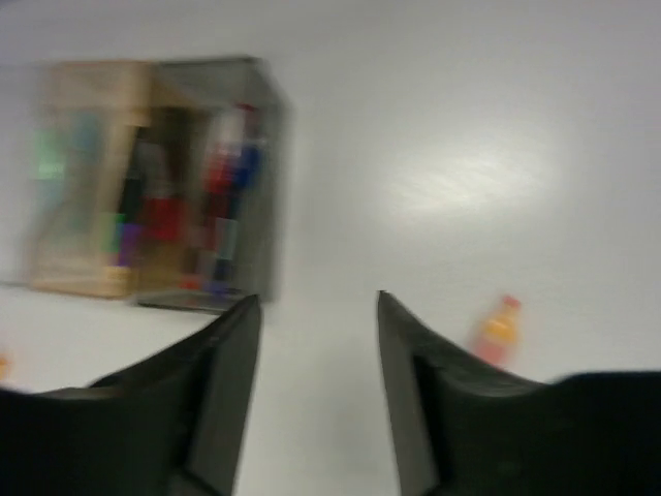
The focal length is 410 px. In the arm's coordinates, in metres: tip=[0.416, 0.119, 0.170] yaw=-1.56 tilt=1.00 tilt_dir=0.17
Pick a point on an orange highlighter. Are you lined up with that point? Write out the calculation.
Orange highlighter: pixel (497, 341)
Spot straight below the gripper: (375, 298)
Offset right in the picture ~ 0.079 m
Offset up in the picture ~ -0.029 m
Picture right, in the arm's axes = (cos(yaw), sin(yaw)) = (cos(-1.56), sin(-1.56)) = (0.011, -1.000)
Picture up, in the arm's axes = (-sin(yaw), cos(yaw)) = (1.000, 0.011)
Move = offset right * picture right + offset up * picture up = 0.079 * (0.011, -1.000) + (-0.029) * (1.000, 0.011) = (-0.028, -0.079) m
Target = tip + move = (0.416, 0.119) + (-0.028, -0.079) = (0.388, 0.040) m
Length of the move = sqrt((-0.028)**2 + (-0.079)**2) = 0.084 m
Lined up (within 0.02 m)? 0.084 >= 0.02, so no
